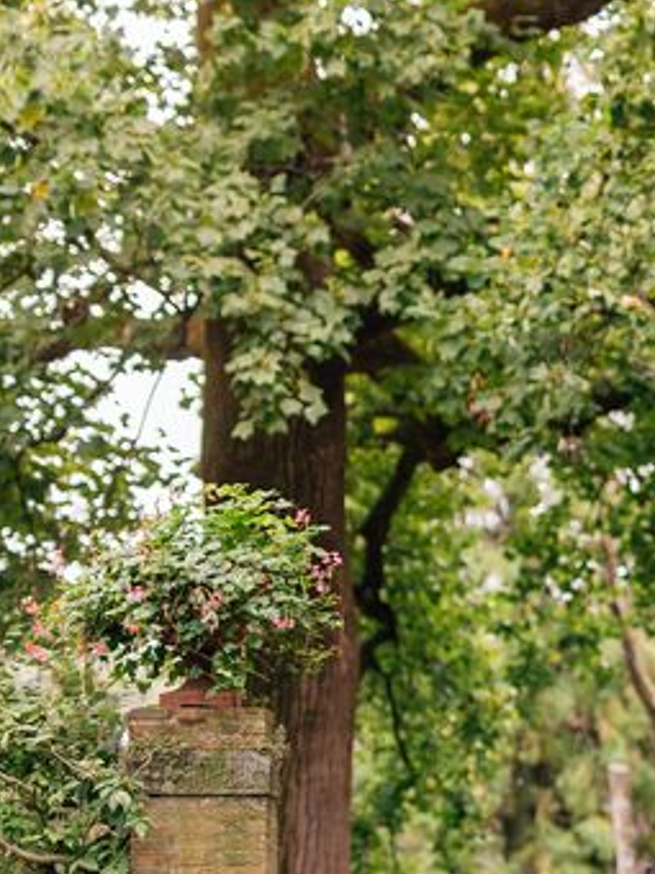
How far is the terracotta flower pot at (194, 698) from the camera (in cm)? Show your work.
Edges: (157, 703), (240, 693)
True size ~ 32.3 cm
Size in pixels = sqrt((240 - 157)**2 + (703 - 693)**2) = 84 px
Focal length ~ 2130 px
Distance from the camera = focal length * true size / size in pixels = 2130 * 32.3 / 84 = 819.0 cm
